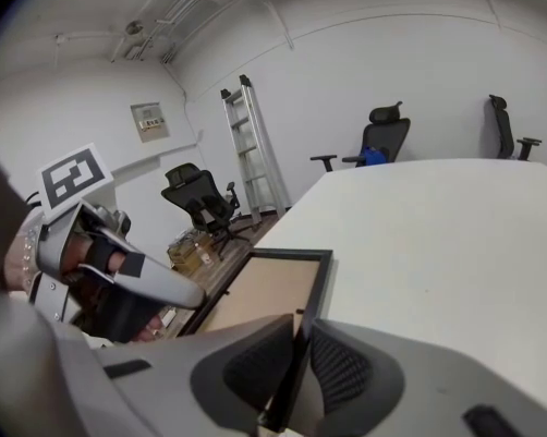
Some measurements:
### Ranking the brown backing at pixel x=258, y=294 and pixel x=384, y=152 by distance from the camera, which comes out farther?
Pixel x=384, y=152

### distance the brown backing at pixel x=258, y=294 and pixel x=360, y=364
11.5 centimetres

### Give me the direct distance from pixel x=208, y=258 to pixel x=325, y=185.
187.2 centimetres

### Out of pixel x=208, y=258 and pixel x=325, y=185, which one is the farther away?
Pixel x=208, y=258

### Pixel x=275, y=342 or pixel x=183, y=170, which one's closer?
Pixel x=275, y=342

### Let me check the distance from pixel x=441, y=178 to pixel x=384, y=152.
104.6 centimetres

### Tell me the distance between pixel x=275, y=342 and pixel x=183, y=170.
159.9 centimetres

